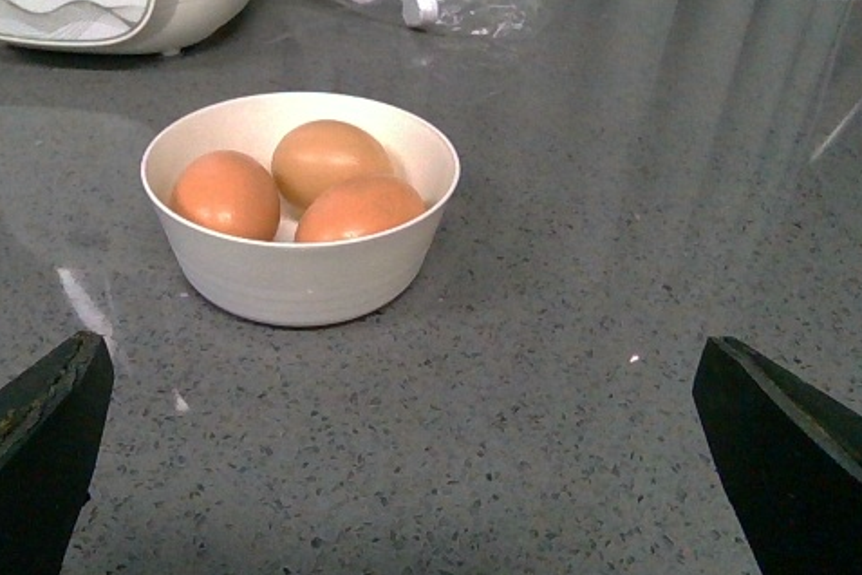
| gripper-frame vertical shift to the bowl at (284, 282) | 7 cm down. |
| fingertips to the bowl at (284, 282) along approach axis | 11 cm. |
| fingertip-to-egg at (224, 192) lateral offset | 5 cm left. |
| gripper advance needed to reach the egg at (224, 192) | 15 cm. |
